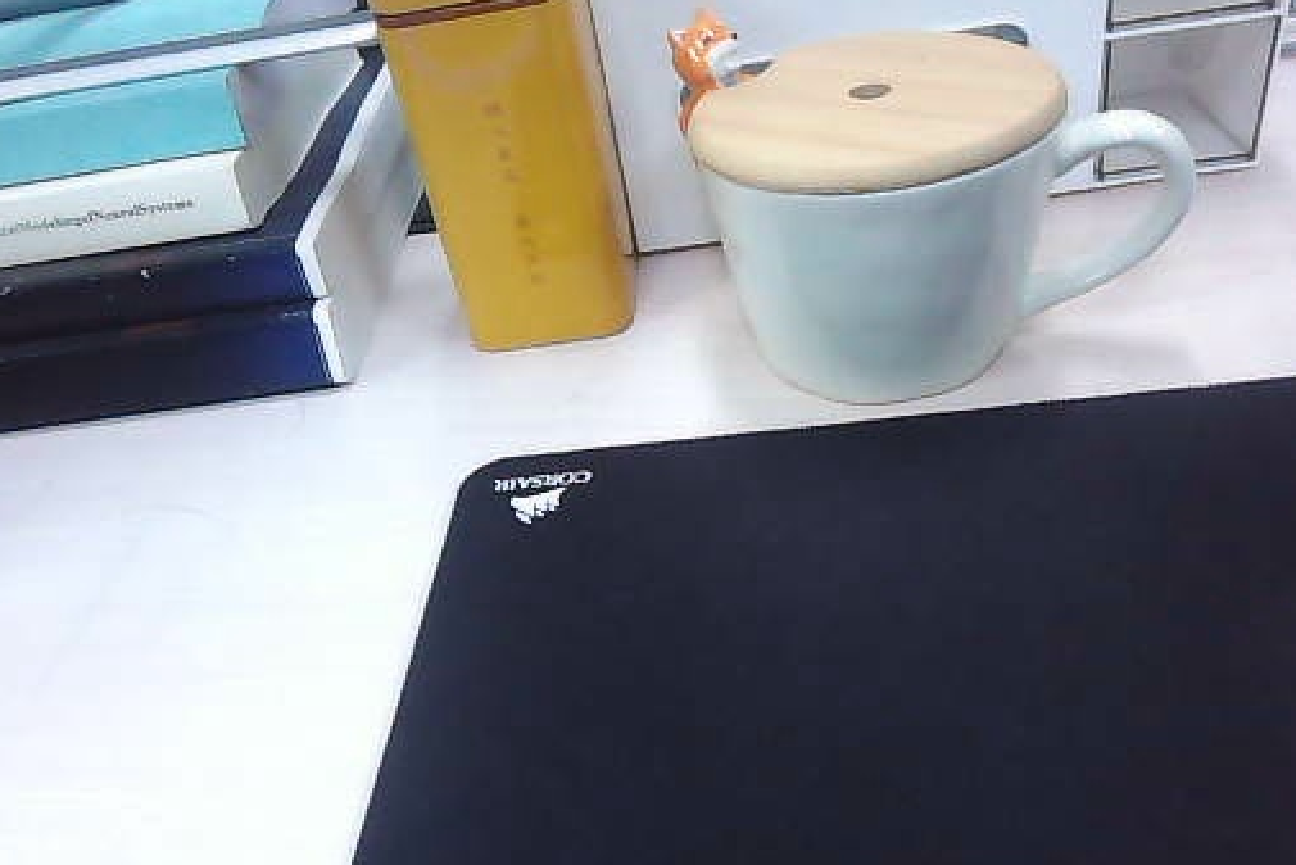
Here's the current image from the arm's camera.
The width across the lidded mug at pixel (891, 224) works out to 13.0 centimetres.
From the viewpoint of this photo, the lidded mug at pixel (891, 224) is 29.1 centimetres away.
